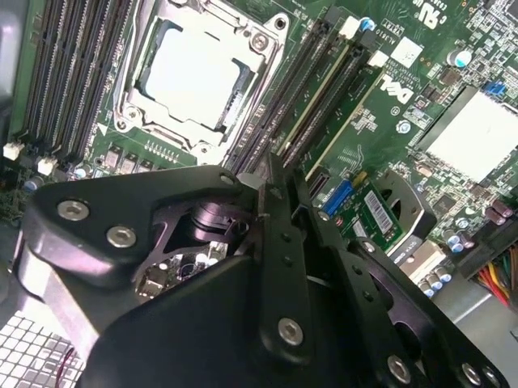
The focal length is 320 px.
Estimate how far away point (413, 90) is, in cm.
18.1
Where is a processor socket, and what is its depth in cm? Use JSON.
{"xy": [207, 61], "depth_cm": 16.9}
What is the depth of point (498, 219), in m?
0.209
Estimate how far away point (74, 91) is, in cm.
18.4
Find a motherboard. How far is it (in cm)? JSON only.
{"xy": [387, 99], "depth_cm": 18.4}
